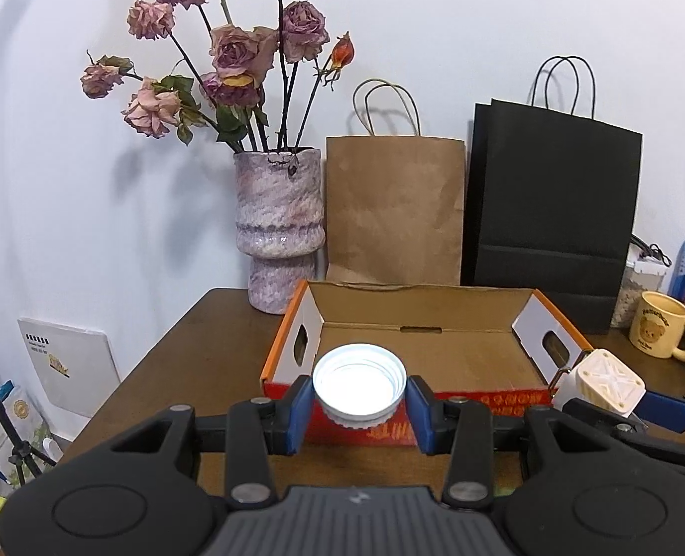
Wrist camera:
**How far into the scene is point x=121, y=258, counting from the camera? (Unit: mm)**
692 mm.

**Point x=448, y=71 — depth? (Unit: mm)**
501 mm.

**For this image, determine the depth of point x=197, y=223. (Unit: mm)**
643 mm.

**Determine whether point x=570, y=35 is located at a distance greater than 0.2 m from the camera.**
Yes.

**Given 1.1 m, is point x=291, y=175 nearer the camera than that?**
Yes.

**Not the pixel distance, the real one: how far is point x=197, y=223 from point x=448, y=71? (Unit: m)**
0.504 m.

